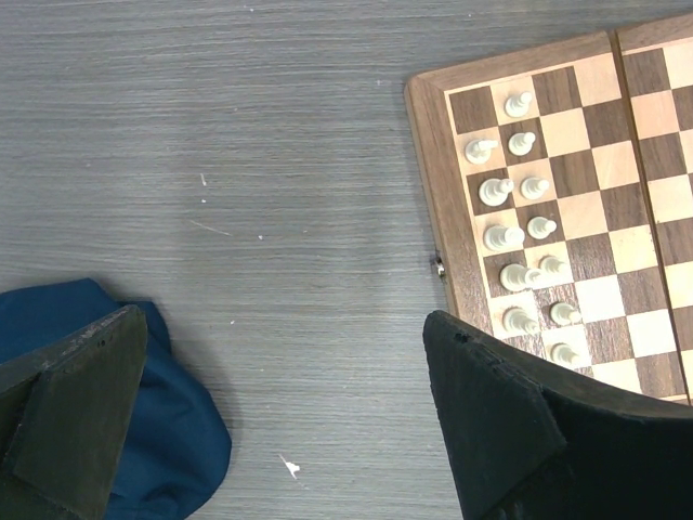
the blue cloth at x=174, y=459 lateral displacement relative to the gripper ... left: 0.084 m
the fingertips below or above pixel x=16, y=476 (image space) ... above
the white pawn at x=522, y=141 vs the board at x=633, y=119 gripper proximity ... the white pawn
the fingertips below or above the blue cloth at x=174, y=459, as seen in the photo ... above
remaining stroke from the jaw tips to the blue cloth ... 0.028 m
